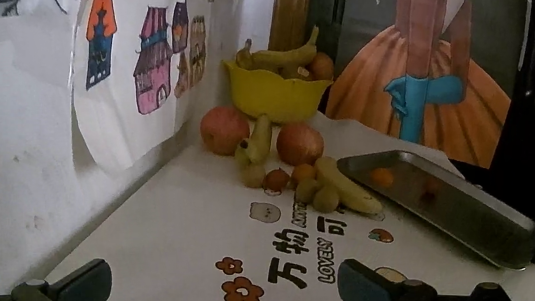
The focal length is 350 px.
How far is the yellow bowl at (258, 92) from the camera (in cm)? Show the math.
True size ≈ 16.9 cm
Edge pixels: (230, 87), (318, 104)
Apparent size = sqrt((318 - 230)^2 + (104 - 87)^2) = 90 px
Distance from the camera = focal length * true size / apparent size = 350 * 16.9 / 90 = 65.7 cm
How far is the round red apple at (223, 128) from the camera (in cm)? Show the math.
True size ≈ 6.8 cm
Edge pixels: (207, 148), (240, 111)
Apparent size = sqrt((240 - 207)^2 + (148 - 111)^2) = 50 px
Distance from the camera = focal length * true size / apparent size = 350 * 6.8 / 50 = 47.6 cm
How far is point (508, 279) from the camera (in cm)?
27.8
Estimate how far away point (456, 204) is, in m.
0.426
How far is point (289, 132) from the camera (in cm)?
47.8
